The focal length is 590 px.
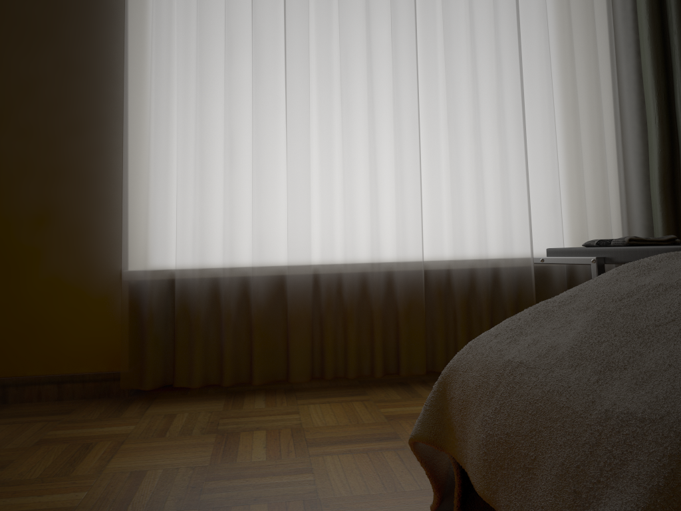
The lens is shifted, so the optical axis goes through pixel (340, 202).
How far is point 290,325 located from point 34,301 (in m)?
0.97

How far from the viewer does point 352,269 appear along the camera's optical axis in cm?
229

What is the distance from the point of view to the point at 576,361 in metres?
0.76

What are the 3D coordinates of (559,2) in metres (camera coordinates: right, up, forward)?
(0.95, 0.86, 2.54)

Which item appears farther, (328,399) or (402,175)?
(402,175)

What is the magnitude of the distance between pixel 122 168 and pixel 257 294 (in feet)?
2.31

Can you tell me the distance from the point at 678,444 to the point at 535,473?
0.69 ft

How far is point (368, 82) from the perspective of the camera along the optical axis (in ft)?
7.73

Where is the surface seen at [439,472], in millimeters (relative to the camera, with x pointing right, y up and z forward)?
(175, -478, 1043)

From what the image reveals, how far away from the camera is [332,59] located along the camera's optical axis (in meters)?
2.38

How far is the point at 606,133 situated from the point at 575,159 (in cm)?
20

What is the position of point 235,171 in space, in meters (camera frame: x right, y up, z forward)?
(-0.41, 0.12, 2.28)

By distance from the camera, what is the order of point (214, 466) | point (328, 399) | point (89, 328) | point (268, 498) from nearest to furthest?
1. point (268, 498)
2. point (214, 466)
3. point (328, 399)
4. point (89, 328)

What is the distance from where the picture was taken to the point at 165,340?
222 centimetres

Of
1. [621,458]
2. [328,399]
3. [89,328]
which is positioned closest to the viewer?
[621,458]

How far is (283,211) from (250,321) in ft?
1.46

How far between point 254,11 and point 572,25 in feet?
4.44

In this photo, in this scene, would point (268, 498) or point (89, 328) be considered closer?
point (268, 498)

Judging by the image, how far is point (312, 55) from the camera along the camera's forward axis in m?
2.39

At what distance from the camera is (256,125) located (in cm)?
228

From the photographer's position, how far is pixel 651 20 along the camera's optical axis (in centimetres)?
244

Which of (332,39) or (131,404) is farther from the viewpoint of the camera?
(332,39)

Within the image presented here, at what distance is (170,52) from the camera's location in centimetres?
230
